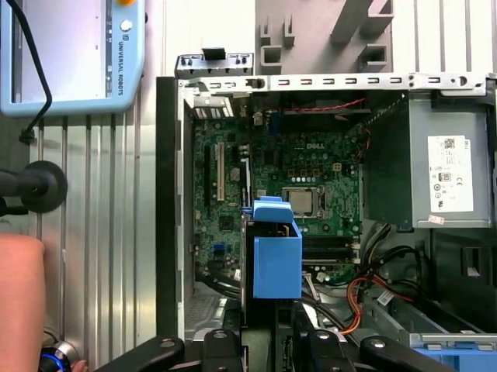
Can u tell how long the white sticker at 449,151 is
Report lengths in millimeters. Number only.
77
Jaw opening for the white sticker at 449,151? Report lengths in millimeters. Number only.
42
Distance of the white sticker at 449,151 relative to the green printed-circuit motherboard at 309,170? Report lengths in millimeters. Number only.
185
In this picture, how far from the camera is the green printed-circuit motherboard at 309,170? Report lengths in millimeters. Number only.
454
